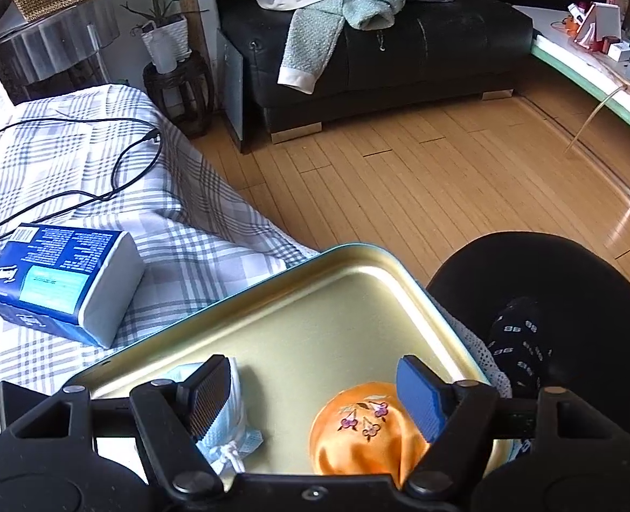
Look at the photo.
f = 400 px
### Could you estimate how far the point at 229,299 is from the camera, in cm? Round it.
Maybe 30cm.

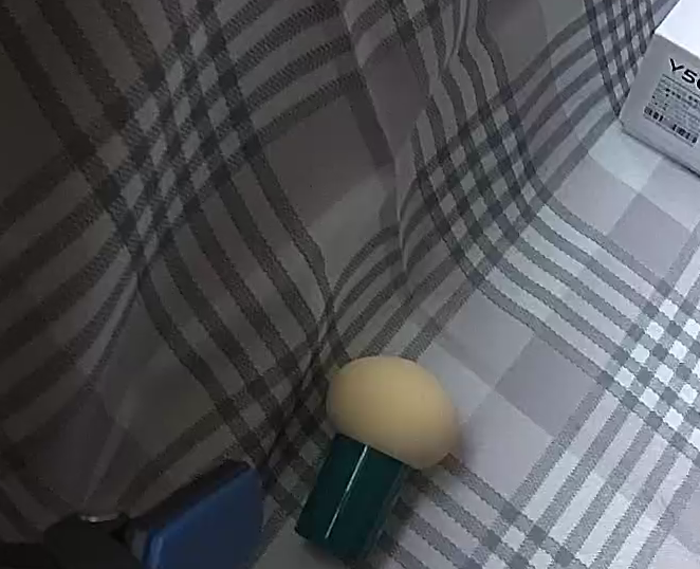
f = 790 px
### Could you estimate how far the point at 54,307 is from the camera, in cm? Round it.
Maybe 16cm.

